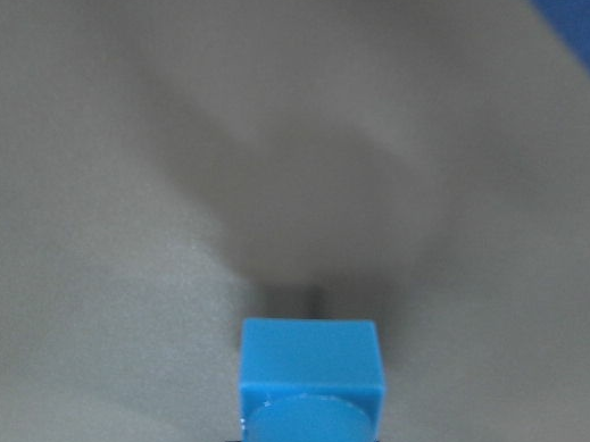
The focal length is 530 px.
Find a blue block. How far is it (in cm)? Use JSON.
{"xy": [312, 382], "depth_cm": 11.1}
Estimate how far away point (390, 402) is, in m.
0.165
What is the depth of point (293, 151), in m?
0.118
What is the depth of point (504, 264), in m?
0.133
